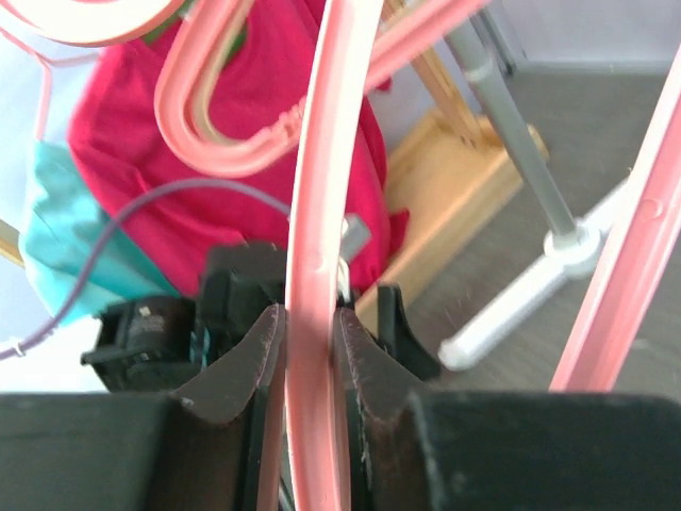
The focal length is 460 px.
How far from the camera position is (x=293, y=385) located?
133 millimetres

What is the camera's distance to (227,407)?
70 millimetres

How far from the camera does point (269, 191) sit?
1.785 ft

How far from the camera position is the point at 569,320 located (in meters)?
0.47

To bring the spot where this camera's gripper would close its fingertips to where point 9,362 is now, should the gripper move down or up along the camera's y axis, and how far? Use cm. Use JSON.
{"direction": "down", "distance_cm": 6.2}

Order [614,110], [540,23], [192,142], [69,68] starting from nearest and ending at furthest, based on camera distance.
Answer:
[192,142]
[69,68]
[614,110]
[540,23]

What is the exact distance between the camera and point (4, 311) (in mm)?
600

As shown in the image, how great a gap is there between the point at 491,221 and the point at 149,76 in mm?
445

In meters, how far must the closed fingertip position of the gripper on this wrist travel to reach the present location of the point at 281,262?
0.20

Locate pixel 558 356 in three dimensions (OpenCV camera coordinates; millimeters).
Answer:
(213, 99, 460)

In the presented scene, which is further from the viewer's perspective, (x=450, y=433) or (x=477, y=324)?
(x=477, y=324)

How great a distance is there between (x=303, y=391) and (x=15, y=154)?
1.999ft

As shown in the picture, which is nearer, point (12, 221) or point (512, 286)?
point (512, 286)

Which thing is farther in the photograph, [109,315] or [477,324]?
[477,324]

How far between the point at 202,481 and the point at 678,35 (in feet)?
2.40

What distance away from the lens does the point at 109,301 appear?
0.39m

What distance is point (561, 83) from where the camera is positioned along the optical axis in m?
0.70

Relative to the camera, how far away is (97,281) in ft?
1.30

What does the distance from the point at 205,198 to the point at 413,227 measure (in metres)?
0.33

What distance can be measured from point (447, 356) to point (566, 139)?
0.34 metres

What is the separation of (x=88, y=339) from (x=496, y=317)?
397 mm

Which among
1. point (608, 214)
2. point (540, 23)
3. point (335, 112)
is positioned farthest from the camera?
point (540, 23)

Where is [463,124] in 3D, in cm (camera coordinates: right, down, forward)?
(17.8, -19.1, 67.9)

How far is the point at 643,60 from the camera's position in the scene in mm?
627

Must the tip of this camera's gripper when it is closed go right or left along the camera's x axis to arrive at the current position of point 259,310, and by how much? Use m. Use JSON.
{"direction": "left", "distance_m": 0.050}

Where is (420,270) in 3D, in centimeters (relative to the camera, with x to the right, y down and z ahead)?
(10.5, 2.1, 61.2)

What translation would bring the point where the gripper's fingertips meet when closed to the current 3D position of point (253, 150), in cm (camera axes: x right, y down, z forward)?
(-4.4, -8.6, 13.8)
